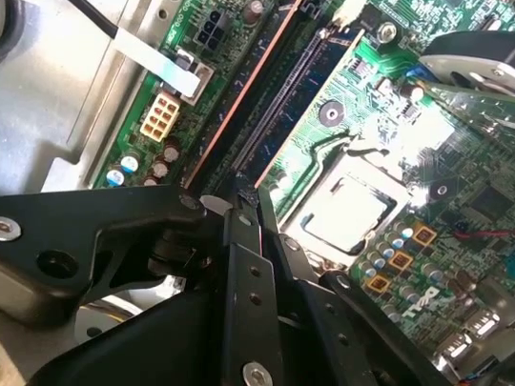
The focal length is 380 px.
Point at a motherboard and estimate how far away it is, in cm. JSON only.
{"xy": [363, 104], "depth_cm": 17.3}
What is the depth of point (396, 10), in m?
0.156
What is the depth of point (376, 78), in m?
0.168
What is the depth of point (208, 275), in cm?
10.3
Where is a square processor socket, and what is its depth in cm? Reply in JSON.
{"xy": [356, 199], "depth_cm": 19.1}
